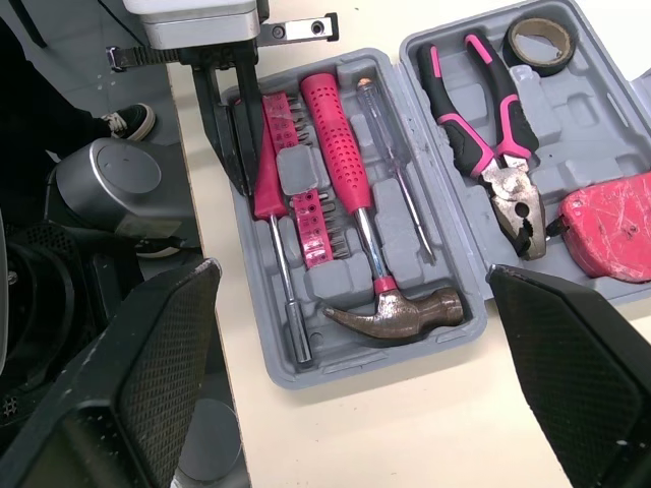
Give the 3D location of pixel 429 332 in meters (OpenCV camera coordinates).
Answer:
(0.054, 0.045, 0.206)

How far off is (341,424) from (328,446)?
1.3 cm

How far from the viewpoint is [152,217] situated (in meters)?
0.360

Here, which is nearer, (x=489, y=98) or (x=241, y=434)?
(x=241, y=434)

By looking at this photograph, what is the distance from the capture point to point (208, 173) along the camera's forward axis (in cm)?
26.8

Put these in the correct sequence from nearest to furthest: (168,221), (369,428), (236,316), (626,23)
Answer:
1. (369,428)
2. (236,316)
3. (626,23)
4. (168,221)

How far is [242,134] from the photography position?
0.713 ft

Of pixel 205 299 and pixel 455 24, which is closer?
pixel 205 299

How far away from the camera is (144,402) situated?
0.200 ft

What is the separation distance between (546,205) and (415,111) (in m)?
0.095

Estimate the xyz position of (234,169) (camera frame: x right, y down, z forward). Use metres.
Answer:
(-0.052, -0.043, 0.224)

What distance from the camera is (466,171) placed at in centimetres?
23.1

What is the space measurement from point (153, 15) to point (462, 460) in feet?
0.793

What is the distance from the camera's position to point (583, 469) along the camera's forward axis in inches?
2.64

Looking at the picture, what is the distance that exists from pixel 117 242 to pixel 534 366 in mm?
330

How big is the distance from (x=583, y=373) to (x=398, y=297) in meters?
0.144

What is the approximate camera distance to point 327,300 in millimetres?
217

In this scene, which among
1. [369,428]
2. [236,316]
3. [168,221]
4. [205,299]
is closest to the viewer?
[205,299]

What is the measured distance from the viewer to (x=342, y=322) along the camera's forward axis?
0.210 m

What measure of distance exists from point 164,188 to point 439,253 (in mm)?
267

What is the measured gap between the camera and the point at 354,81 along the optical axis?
0.260 m

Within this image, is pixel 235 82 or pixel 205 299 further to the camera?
pixel 235 82

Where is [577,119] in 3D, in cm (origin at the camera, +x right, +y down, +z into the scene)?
(15.4, -7.8, 24.1)
